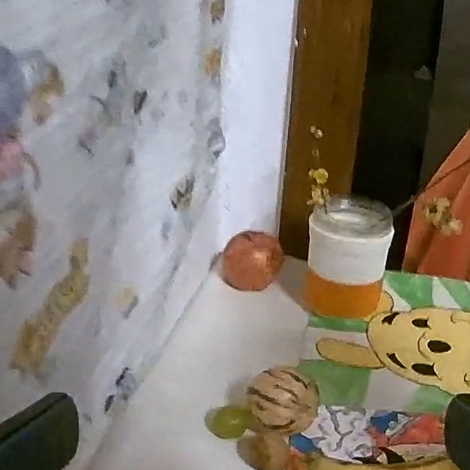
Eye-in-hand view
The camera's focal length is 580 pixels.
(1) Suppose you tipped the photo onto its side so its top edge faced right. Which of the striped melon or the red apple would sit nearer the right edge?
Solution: The red apple
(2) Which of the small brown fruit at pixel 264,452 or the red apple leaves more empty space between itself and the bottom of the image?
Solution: The red apple
